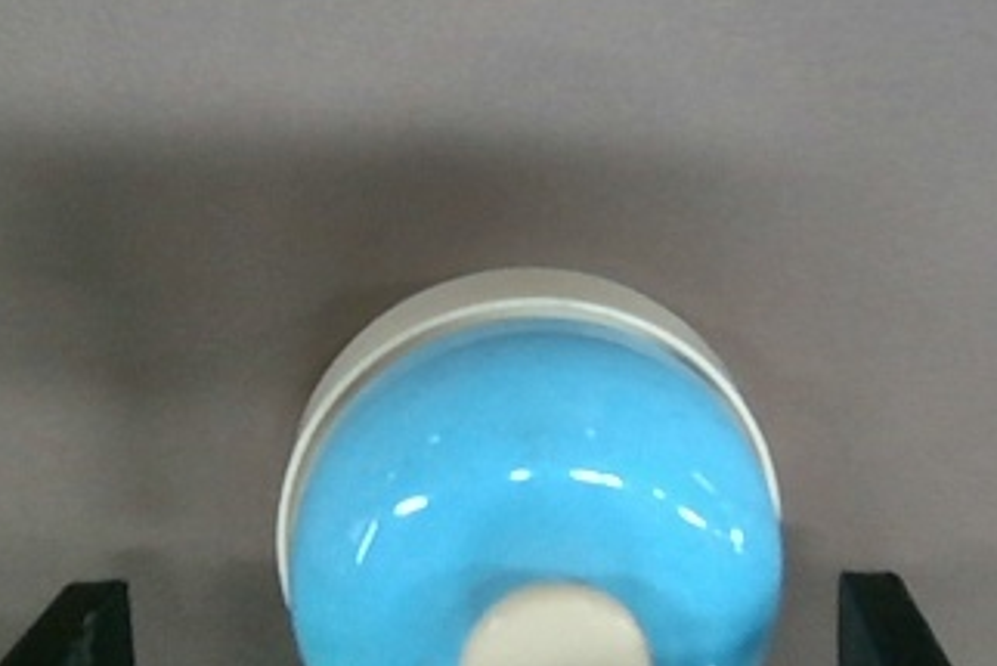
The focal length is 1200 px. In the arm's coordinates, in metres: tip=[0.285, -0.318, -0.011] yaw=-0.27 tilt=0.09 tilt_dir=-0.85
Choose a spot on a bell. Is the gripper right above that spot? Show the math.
Bell: pixel (534, 587)
Where the gripper would land: (484, 599)
Error right in the picture ≈ 0.004 m
Error up in the picture ≈ 0.025 m
Picture right, in the arm's axes = (cos(yaw), sin(yaw)) = (cos(-0.27), sin(-0.27)) = (0.964, -0.267)
Picture up, in the arm's axes = (-sin(yaw), cos(yaw)) = (0.267, 0.964)
Move = error right * picture right + error up * picture up = 0.004 * (0.964, -0.267) + 0.025 * (0.267, 0.964) = (0.011, 0.023) m
New position = tip + move = (0.285, -0.318) + (0.011, 0.023) = (0.296, -0.295) m
Distance to move = sqrt(0.011^2 + 0.023^2) = 0.025 m
Lined up (within 0.02 m)? 0.025 >= 0.02, so no
